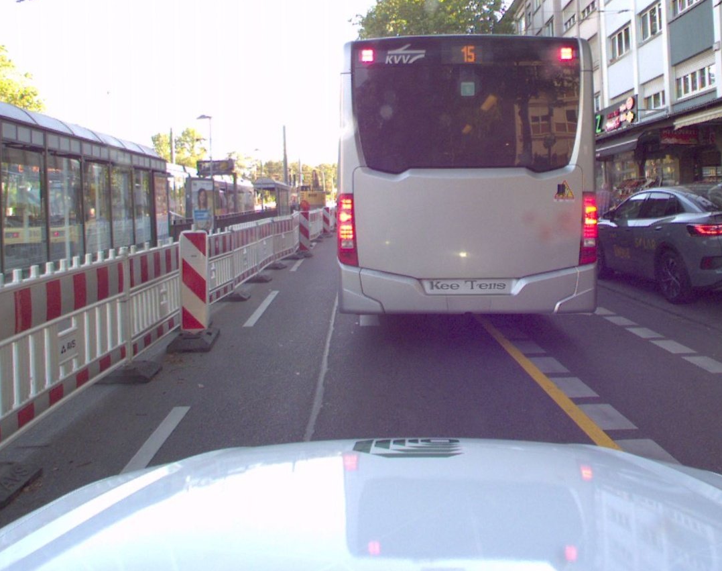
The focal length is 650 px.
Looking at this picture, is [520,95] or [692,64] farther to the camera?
[692,64]

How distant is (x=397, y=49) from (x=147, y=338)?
11.7ft

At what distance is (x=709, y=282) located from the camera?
8.06 metres

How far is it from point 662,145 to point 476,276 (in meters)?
20.1

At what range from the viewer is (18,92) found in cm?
5974

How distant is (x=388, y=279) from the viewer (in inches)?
246

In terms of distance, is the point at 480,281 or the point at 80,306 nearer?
the point at 80,306

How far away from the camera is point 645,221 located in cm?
945

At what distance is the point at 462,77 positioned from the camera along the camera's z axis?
5897mm

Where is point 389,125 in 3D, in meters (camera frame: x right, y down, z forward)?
(0.29, -1.51, 6.06)

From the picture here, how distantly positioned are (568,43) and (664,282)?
446 cm

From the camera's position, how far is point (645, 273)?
9530mm

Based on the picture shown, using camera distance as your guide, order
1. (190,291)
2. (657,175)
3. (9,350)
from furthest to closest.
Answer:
1. (657,175)
2. (190,291)
3. (9,350)

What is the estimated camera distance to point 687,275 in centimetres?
827

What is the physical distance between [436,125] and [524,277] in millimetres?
1641

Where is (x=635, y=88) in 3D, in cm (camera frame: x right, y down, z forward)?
(1120, -784, 2493)

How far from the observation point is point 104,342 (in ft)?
17.7

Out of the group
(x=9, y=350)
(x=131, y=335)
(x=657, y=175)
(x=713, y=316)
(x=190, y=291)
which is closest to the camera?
(x=9, y=350)

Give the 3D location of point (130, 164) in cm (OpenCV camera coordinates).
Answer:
(-487, -257, 1392)

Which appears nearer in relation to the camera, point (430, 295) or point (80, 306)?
point (80, 306)

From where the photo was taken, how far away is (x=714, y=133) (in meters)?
19.1

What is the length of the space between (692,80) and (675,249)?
1471 centimetres

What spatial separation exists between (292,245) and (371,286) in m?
10.5
